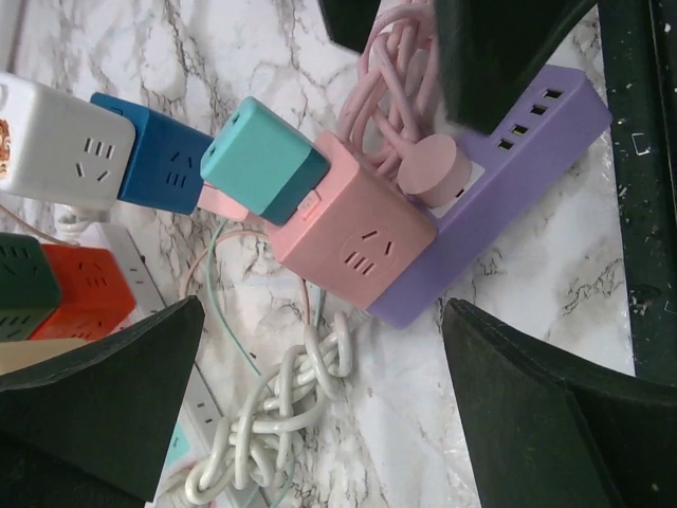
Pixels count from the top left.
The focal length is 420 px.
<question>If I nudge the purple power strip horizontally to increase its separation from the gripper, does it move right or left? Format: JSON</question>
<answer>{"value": "right"}</answer>
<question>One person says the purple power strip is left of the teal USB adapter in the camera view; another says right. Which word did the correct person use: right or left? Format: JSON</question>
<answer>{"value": "right"}</answer>
